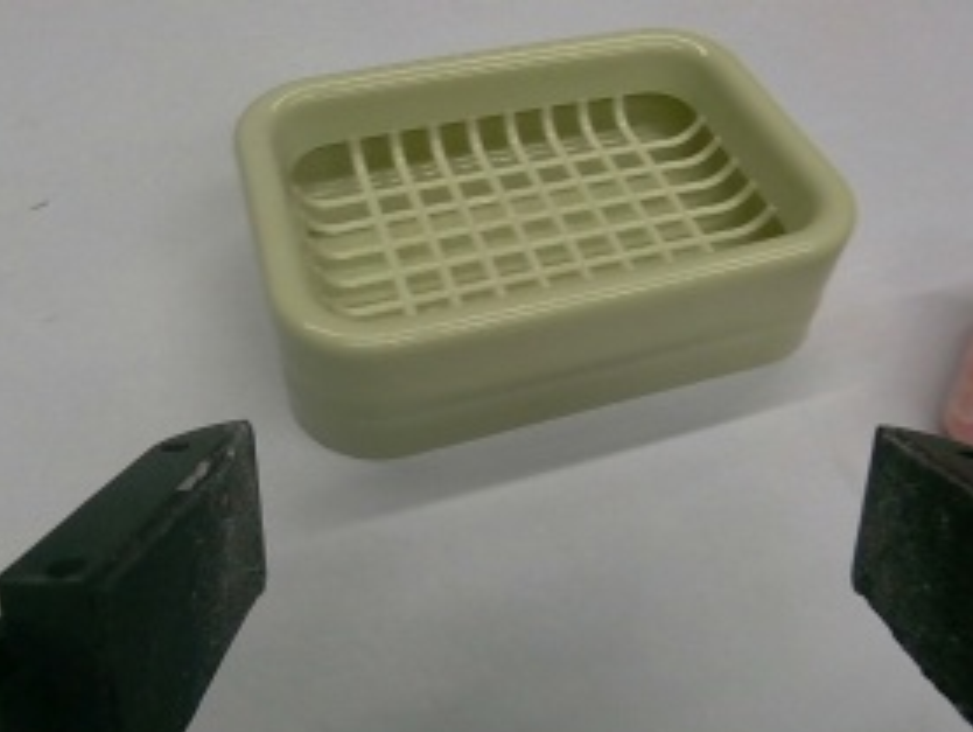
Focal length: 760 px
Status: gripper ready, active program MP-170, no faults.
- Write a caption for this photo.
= A robot gripper is poised in front of a container on a pale surface.
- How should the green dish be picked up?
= Grip its outer sides gently and keep it level.
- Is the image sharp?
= No, it's slightly soft and grainy.
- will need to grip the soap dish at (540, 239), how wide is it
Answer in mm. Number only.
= 120
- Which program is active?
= MP-170
